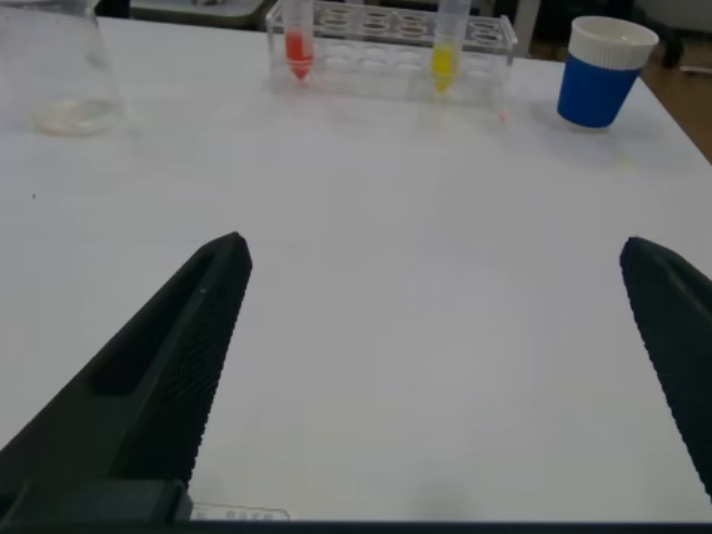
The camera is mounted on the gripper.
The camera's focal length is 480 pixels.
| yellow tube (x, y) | column 447, row 54 |
